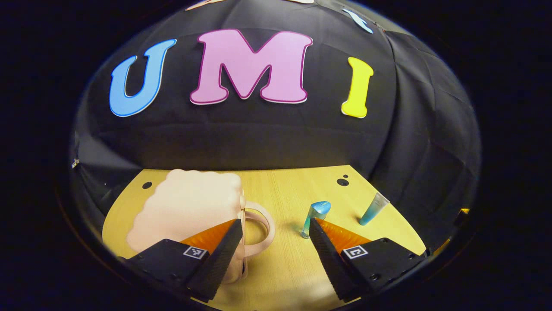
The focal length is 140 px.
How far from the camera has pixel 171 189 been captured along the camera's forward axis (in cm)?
23.1

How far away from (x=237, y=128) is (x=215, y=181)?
0.711 ft

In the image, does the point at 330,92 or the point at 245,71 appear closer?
the point at 245,71

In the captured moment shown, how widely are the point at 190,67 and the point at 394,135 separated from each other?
3.177ft

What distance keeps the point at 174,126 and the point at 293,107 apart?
1.337ft

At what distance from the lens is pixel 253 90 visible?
357 mm

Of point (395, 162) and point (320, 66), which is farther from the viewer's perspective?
point (395, 162)

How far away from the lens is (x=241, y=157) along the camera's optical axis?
52.3 cm

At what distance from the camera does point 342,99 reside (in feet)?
1.440

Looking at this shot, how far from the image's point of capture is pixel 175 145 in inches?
16.39

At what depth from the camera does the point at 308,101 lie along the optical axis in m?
0.419

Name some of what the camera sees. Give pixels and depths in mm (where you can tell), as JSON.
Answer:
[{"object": "tube", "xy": [373, 209], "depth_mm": 285}, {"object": "table", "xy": [284, 268]}, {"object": "blue bottle", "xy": [320, 208], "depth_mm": 244}, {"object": "closed pink suitcase", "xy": [185, 211]}]

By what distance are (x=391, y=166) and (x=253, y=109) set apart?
2.632ft

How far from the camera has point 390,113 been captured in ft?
1.686

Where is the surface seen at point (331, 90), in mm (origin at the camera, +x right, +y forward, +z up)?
(185, 410, 269)

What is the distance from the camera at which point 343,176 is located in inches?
23.19

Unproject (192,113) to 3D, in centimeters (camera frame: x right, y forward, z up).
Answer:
(-26.4, 34.8, 15.8)
